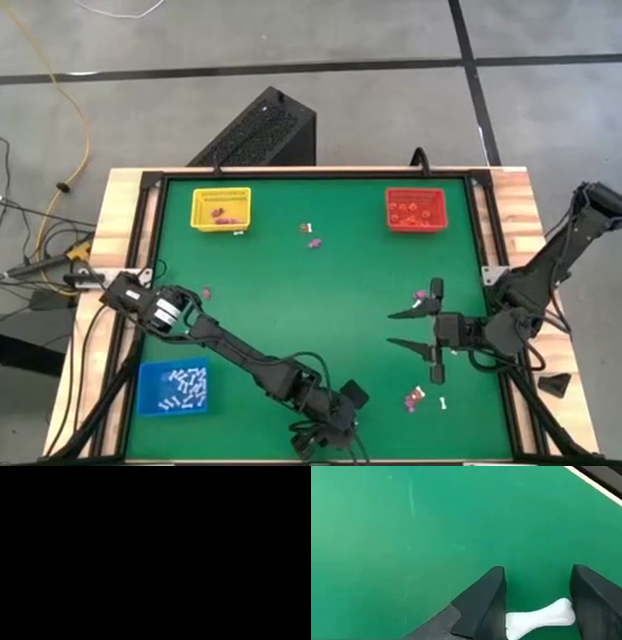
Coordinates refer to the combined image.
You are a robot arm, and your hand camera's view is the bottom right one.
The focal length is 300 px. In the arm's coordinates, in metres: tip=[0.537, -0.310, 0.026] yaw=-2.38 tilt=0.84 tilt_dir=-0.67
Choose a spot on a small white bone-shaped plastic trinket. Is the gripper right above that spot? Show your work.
Small white bone-shaped plastic trinket: at (541, 621)
Where the gripper would land: (539, 584)
Gap right in the picture ≈ 0.001 m
Gap up in the picture ≈ -0.015 m
Picture right, in the arm's axes = (cos(yaw), sin(yaw)) = (cos(-2.38), sin(-2.38)) = (-0.724, -0.690)
Picture up, in the arm's axes = (-sin(yaw), cos(yaw)) = (0.690, -0.724)
Move = gap right × picture right + gap up × picture up = 0.001 × (-0.724, -0.690) + (-0.015) × (0.690, -0.724) = (-0.011, 0.010) m
New position = tip + move = (0.537, -0.310) + (-0.011, 0.010) = (0.526, -0.300) m
Length of the move = √((-0.011)² + 0.010²) = 0.015 m
Lined up (within 0.02 m)? 0.015 < 0.02, so yes
